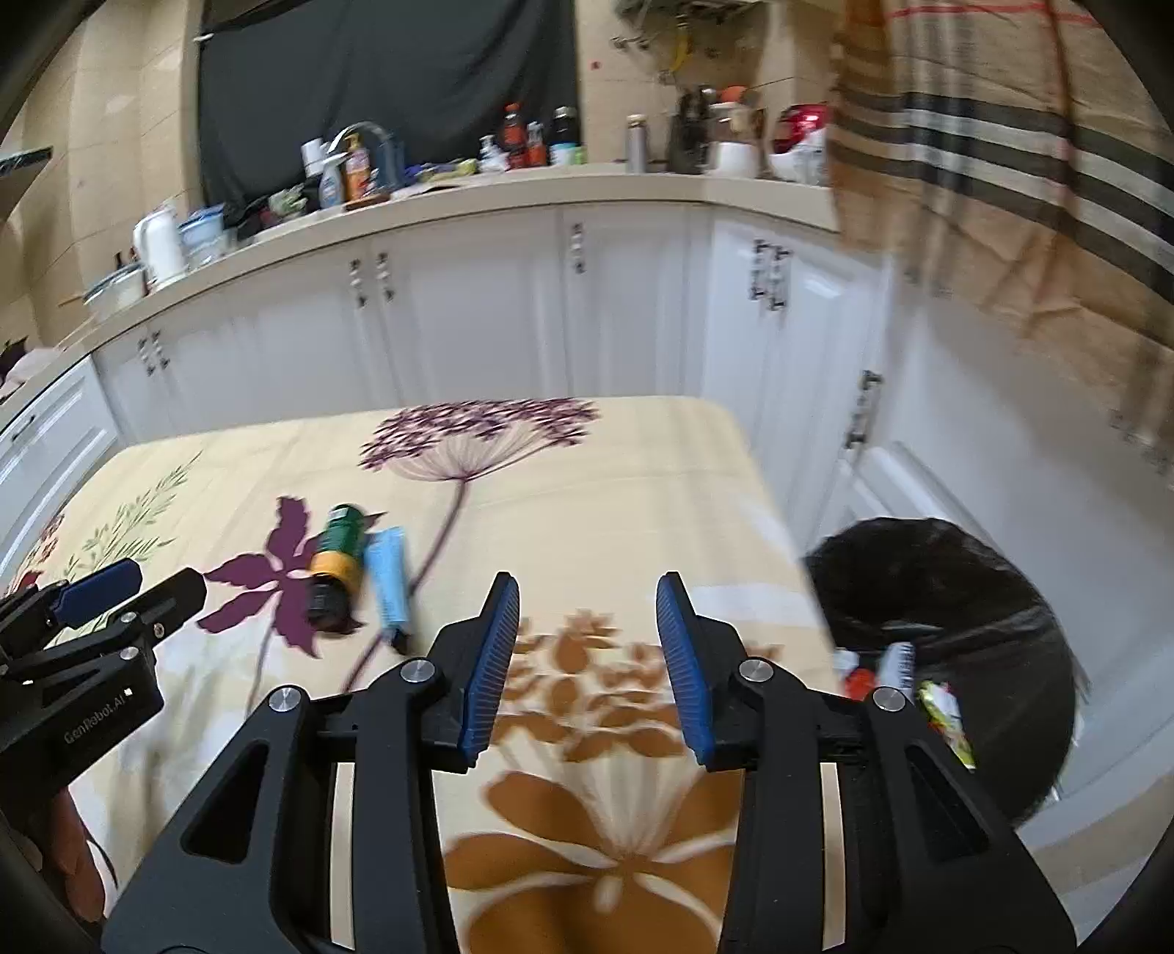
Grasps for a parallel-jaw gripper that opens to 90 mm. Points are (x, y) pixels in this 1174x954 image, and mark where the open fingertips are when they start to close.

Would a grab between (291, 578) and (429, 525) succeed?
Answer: Yes

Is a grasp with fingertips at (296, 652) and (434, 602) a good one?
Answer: Yes

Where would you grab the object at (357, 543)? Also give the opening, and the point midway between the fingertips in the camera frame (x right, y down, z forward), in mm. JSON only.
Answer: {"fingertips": [[304, 599], [420, 567]], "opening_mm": 66, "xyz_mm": [-114, 55, 198]}

